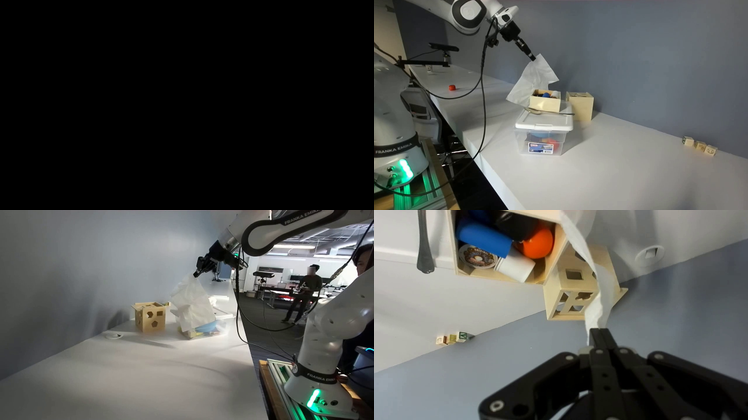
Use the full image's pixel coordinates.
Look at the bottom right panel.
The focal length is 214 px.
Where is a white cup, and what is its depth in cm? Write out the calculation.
Position in the image: (515, 267)
Opposite edges: (503, 258), (529, 275)
Size in the image = √((529 − 503)² + (275 − 258)²) = 31 px
Actual size ≈ 4.0 cm
Depth = focal length × actual size ÷ size in the image = 214 × 4.0 ÷ 31 = 27.6 cm
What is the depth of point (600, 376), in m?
0.096
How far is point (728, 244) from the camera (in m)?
0.592
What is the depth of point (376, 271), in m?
0.504
